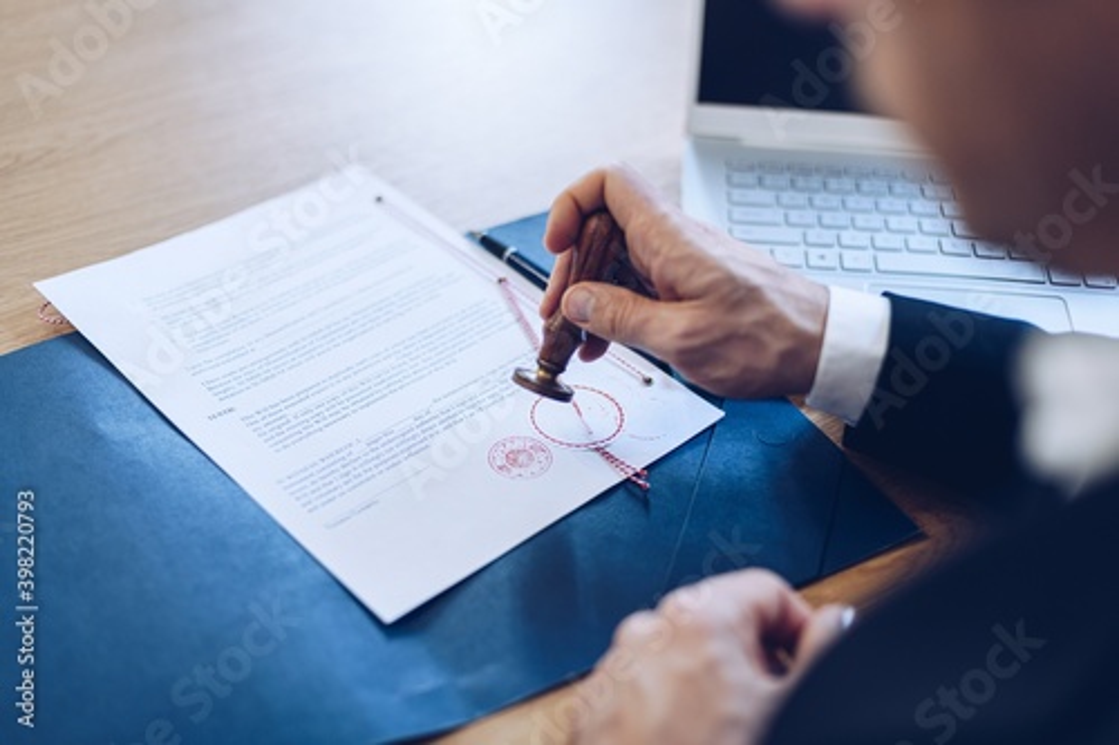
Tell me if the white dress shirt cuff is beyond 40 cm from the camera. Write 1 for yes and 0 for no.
1

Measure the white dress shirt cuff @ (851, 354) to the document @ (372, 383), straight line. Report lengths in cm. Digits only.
21.7

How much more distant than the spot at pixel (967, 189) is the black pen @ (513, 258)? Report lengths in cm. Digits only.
14.9

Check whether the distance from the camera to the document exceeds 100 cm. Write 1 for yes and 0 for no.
0

